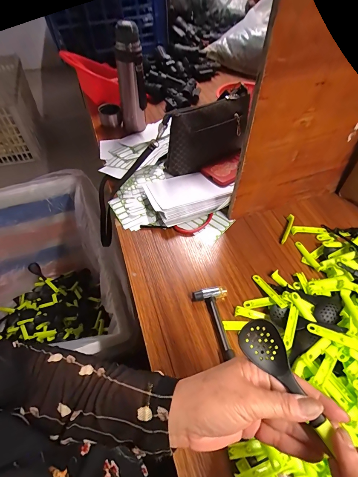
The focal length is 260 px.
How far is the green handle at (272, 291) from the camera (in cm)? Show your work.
Endpoints: (253, 275), (286, 307)
True span ≈ 8.1 cm
Span in the image = √((286 - 253)² + (307 - 275)²) = 46 px
Distance from the camera = focal length · true span / span in the image = 260 · 8.1 / 46 = 45.8 cm
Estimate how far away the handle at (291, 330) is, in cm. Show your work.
Endpoints: (295, 306), (286, 349)
True span ≈ 7.1 cm
Span in the image = √((295 - 286)² + (349 - 306)²) = 44 px
Distance from the camera = focal length · true span / span in the image = 260 · 7.1 / 44 = 42.0 cm
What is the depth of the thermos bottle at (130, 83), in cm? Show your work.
Endpoints: (124, 20), (137, 133)
True span ≈ 29.5 cm
Span in the image = √((137 - 124)² + (133 - 20)²) = 114 px
Distance from the camera = focal length · true span / span in the image = 260 · 29.5 / 114 = 67.3 cm
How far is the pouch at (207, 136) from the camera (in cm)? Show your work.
Endpoints: (243, 86), (169, 174)
True span ≈ 26.8 cm
Span in the image = √((243 - 169)² + (174 - 86)²) = 115 px
Distance from the camera = focal length · true span / span in the image = 260 · 26.8 / 115 = 60.6 cm
